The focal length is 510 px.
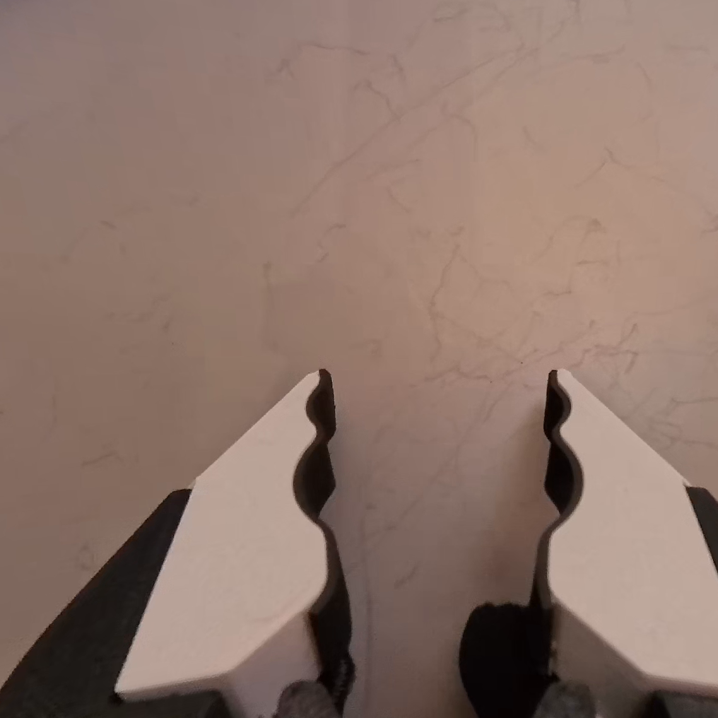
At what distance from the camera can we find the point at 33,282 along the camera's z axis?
20.8cm

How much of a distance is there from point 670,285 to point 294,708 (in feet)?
0.550

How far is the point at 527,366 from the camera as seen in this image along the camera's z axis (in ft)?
0.523

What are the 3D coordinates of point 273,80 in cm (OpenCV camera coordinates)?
(-3.1, -11.0, 23.0)

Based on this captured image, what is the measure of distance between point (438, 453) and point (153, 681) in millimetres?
105

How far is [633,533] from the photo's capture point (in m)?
0.072

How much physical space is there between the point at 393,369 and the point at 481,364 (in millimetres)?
29

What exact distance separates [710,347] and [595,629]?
12.9cm

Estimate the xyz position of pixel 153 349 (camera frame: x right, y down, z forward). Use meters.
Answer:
(-0.067, -0.001, 0.188)

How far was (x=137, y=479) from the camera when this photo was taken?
0.169 m

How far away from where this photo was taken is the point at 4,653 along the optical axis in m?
0.154

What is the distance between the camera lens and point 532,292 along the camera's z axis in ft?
0.557

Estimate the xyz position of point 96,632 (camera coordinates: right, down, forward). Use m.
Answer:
(-0.033, 0.036, 0.068)

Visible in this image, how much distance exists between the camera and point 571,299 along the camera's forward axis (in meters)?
0.166

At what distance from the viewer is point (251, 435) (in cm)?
10.7

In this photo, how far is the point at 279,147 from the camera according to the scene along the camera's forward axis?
21.5cm
